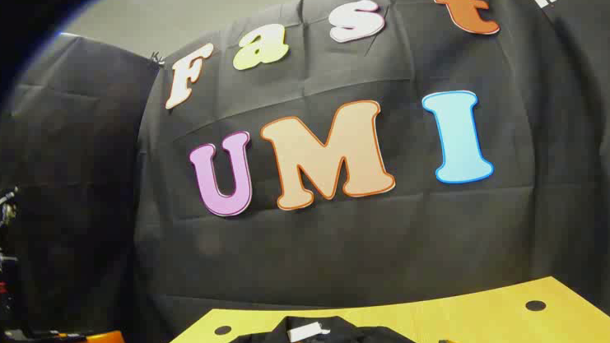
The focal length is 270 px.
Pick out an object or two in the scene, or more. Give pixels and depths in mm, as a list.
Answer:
- table (543, 336): 259 mm

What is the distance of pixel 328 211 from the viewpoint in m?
0.761

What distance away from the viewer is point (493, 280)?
55.7cm

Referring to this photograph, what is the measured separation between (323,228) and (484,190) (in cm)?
47.0

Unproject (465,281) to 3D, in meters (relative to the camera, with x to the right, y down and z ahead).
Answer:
(0.439, 0.325, 0.588)

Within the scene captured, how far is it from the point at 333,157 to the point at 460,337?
604 mm

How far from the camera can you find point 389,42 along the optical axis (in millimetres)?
759

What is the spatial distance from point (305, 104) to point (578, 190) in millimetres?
872

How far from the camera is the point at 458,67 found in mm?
677

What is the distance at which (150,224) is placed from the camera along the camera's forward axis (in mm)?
1001

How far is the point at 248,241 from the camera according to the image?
0.843 m

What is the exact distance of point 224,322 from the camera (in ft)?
2.070

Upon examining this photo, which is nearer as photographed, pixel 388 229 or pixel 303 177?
pixel 388 229

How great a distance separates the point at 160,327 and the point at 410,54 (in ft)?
5.034

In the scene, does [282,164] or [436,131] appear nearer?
[436,131]

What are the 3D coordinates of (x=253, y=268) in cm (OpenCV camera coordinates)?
(-17.8, 34.7, 83.2)

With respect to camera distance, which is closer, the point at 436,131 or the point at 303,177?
the point at 436,131

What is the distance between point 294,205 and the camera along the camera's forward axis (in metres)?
0.795
